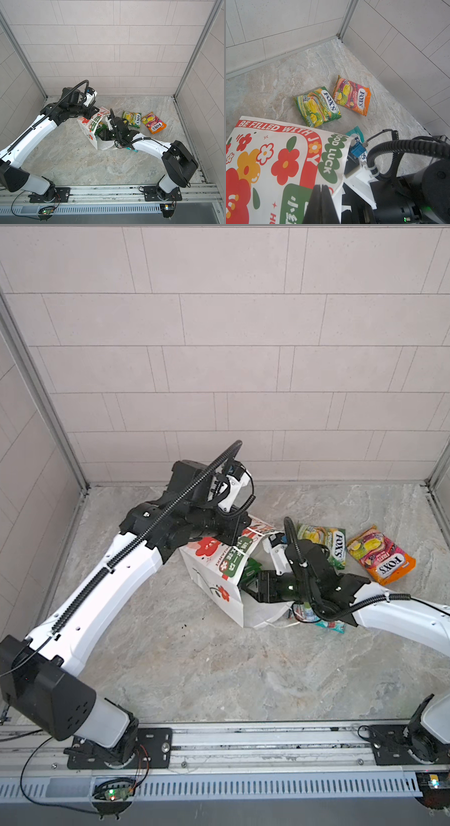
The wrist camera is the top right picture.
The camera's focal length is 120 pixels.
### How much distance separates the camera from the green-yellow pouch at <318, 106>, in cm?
44.2 cm

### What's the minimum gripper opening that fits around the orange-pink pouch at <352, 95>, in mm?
165 mm

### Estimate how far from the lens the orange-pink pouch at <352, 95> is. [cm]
51.2 cm

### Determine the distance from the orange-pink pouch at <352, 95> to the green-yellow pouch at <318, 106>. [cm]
16.5 cm

